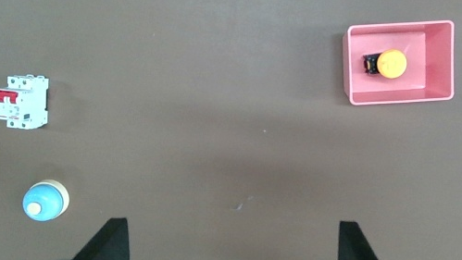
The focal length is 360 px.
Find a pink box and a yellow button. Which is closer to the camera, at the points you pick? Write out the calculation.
Pink box: at (426, 42), depth ≈ 55.4 cm
Yellow button: at (393, 60), depth ≈ 47.6 cm
Comparison: 47.6 < 55.4
Closer to the camera: yellow button
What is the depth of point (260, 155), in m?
0.582
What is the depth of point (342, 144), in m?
0.578
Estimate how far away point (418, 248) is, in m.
0.598
